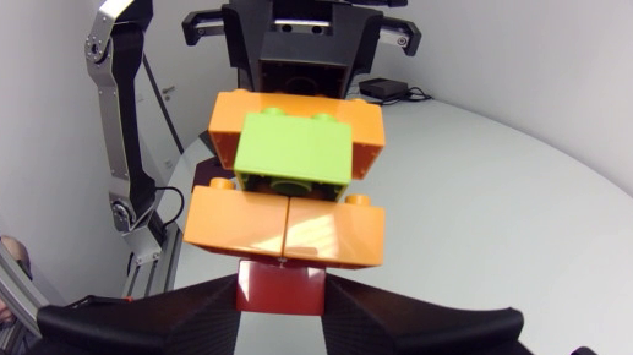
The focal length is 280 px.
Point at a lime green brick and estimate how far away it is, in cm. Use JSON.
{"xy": [293, 147], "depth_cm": 7.4}
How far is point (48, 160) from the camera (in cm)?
121.7
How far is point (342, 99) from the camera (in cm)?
10.0
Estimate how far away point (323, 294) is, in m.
0.10
